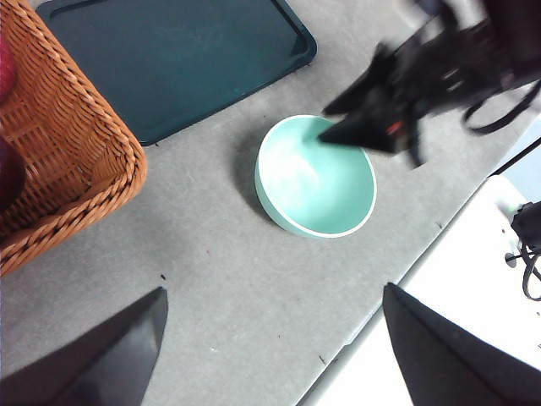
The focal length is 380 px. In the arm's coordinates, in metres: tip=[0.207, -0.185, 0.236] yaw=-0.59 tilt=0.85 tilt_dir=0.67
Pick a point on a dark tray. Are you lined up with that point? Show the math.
Dark tray: at (170, 59)
Spot straight below the gripper: (190, 351)
Offset right in the image ≈ -0.047 m
Offset up in the image ≈ 0.274 m
Image right, in the arm's axes = (cos(yaw), sin(yaw)) = (cos(-0.59), sin(-0.59)) = (0.831, -0.556)
Image up, in the arm's axes = (-sin(yaw), cos(yaw)) = (0.556, 0.831)
Move = offset right × image right + offset up × image up = -0.047 × (0.831, -0.556) + 0.274 × (0.556, 0.831) = (0.113, 0.254) m
Target = tip + move = (0.207, -0.185) + (0.113, 0.254) = (0.320, 0.069) m
Distance to move = √(0.113² + 0.254²) = 0.278 m
Lined up (within 0.02 m)? 0.278 ≥ 0.02, so no
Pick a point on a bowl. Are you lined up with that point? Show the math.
Bowl: at (317, 178)
Spot straight below the gripper: (190, 351)
Offset right in the image ≈ 0.119 m
Offset up in the image ≈ 0.176 m
Image right, in the arm's axes = (cos(yaw), sin(yaw)) = (cos(-0.59), sin(-0.59)) = (0.831, -0.556)
Image up, in the arm's axes = (-sin(yaw), cos(yaw)) = (0.556, 0.831)
Move = offset right × image right + offset up × image up = 0.119 × (0.831, -0.556) + 0.176 × (0.556, 0.831) = (0.197, 0.080) m
Target = tip + move = (0.207, -0.185) + (0.197, 0.080) = (0.404, -0.105) m
Distance to move = √(0.197² + 0.080²) = 0.213 m
Lined up (within 0.02 m)? 0.213 ≥ 0.02, so no
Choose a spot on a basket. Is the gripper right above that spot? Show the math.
Basket: at (59, 152)
Spot straight below the gripper: (190, 351)
Offset right in the image ≈ -0.121 m
Offset up in the image ≈ 0.147 m
Image right, in the arm's axes = (cos(yaw), sin(yaw)) = (cos(-0.59), sin(-0.59)) = (0.831, -0.556)
Image up, in the arm's axes = (-sin(yaw), cos(yaw)) = (0.556, 0.831)
Move = offset right × image right + offset up × image up = -0.121 × (0.831, -0.556) + 0.147 × (0.556, 0.831) = (-0.019, 0.189) m
Target = tip + move = (0.207, -0.185) + (-0.019, 0.189) = (0.188, 0.004) m
Distance to move = √((-0.019)² + 0.189²) = 0.190 m
Lined up (within 0.02 m)? 0.190 ≥ 0.02, so no
